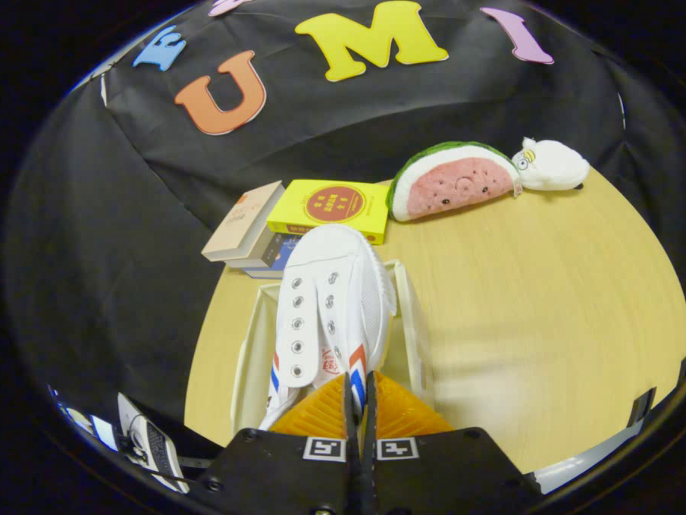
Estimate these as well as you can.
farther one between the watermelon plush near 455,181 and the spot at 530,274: The watermelon plush near 455,181
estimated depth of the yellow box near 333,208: 20.6 in
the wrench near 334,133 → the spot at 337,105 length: Not in the image
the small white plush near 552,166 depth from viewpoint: 13.1 in
